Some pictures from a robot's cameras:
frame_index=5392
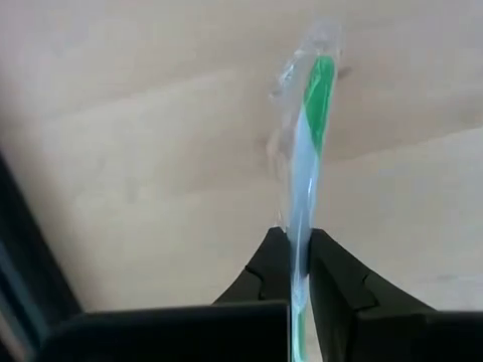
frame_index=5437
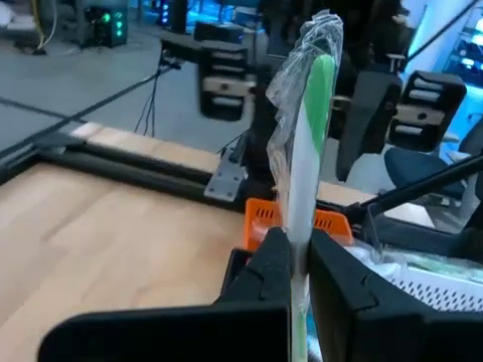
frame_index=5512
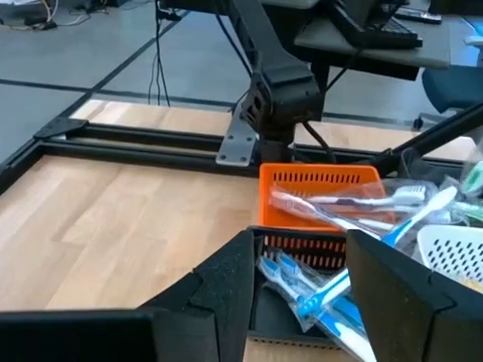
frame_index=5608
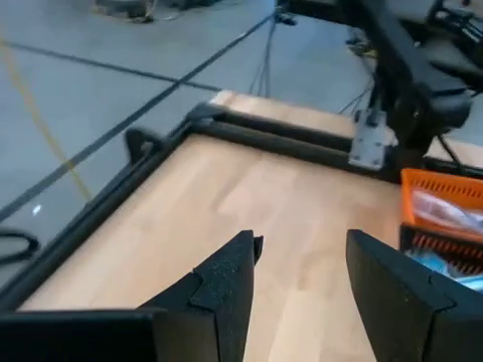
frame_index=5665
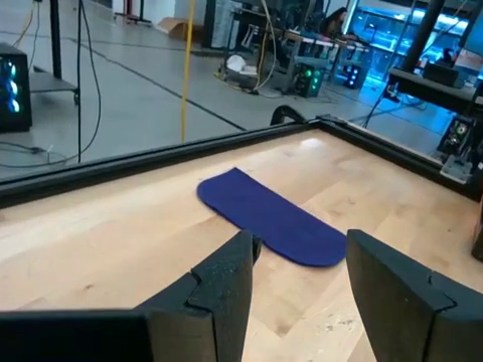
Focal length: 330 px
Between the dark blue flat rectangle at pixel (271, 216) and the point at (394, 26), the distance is 5.170 m.
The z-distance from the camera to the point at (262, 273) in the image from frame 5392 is 0.074 m.
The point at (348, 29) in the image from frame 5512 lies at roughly 0.729 m from the camera.
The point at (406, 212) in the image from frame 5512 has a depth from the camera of 0.315 m.
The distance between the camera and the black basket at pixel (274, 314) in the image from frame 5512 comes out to 0.323 m.
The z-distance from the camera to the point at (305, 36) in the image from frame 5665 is 4.430 m.
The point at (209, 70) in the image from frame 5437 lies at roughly 0.232 m from the camera.
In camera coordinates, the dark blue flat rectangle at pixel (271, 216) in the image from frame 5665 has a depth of 0.381 m.
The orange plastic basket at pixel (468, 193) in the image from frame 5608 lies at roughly 0.415 m from the camera.
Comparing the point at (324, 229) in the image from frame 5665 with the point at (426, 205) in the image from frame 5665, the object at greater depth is the point at (426, 205) in the image from frame 5665.
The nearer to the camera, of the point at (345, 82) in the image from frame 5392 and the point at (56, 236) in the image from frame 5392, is the point at (345, 82) in the image from frame 5392.
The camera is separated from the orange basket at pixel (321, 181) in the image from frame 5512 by 0.424 m.
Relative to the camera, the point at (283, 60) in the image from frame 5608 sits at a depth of 2.999 m.
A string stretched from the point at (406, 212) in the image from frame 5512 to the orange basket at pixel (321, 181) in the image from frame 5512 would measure 0.129 m.
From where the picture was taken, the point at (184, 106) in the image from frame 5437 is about 3.148 m away.
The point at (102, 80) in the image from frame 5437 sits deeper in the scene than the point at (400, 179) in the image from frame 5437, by 1.537 m.
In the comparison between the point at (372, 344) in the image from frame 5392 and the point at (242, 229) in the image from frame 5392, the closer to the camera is the point at (372, 344) in the image from frame 5392.
